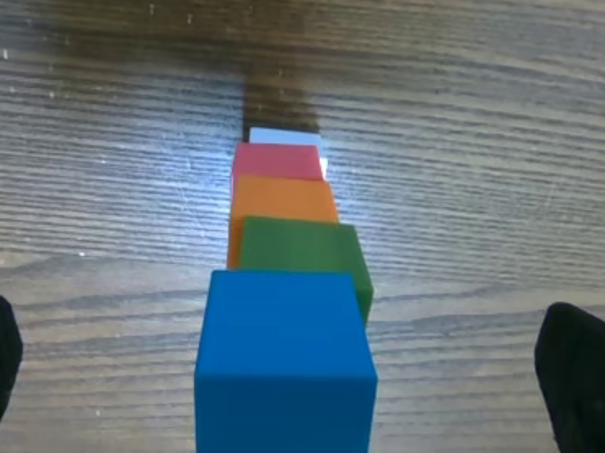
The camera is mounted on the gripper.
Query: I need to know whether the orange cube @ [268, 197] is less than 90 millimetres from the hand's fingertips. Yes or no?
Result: Yes.
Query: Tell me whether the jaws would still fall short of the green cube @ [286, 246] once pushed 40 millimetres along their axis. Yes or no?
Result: No.
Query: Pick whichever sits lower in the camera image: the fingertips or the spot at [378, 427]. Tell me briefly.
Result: The spot at [378, 427] is lower in the camera image.
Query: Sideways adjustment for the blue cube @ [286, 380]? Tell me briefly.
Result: Roughly 2 millimetres right.
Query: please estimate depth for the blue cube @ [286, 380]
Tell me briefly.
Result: It's about 82 millimetres away.
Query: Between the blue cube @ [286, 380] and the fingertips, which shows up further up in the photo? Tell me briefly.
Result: The fingertips are further up in the photo.
